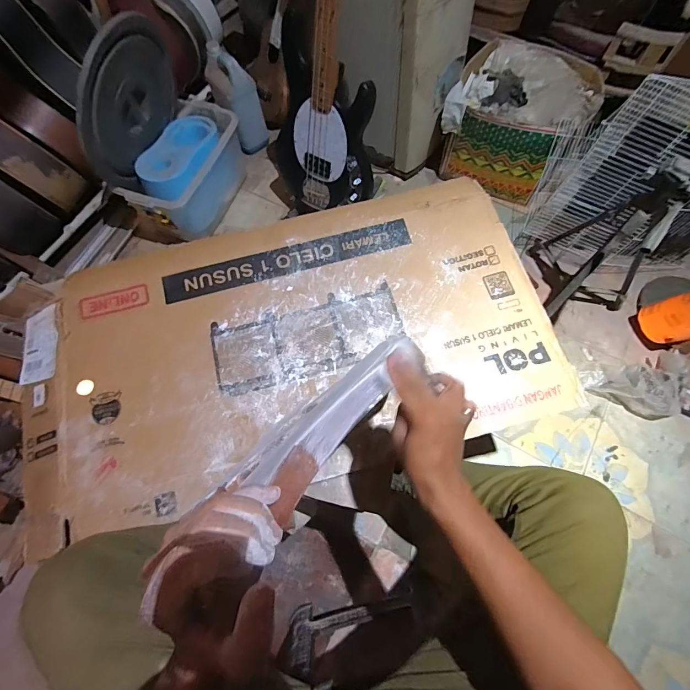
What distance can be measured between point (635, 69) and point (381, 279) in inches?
42.43

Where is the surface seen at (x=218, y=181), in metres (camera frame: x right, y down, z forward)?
(-0.420, -0.543, 1.253)

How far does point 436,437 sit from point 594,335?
1.021m

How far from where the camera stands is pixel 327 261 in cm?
77.0

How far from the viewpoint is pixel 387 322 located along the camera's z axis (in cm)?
73.2

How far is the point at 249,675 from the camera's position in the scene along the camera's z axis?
0.205 metres

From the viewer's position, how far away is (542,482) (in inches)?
20.97

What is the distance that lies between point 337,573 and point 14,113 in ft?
4.852

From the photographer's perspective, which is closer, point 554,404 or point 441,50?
point 554,404

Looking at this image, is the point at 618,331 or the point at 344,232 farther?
the point at 618,331

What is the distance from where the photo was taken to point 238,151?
1284 millimetres

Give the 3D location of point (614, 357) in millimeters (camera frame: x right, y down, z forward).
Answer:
(794, 38, 1110)

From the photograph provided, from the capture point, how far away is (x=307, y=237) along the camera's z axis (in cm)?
78.4

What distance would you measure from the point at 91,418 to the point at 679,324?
60.44 inches

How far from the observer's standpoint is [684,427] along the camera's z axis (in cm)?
105.3

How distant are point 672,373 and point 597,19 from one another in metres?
1.052

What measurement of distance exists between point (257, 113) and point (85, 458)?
3.972ft

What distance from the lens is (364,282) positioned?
0.757 metres

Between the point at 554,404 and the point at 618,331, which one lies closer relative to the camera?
the point at 554,404

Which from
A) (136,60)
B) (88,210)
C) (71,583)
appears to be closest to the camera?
(71,583)

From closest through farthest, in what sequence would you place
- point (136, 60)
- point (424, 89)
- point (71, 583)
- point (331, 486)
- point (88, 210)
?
point (71, 583), point (331, 486), point (136, 60), point (424, 89), point (88, 210)

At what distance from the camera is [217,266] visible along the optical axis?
76.5 cm

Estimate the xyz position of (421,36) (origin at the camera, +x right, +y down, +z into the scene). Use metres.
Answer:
(0.197, -0.796, 0.972)
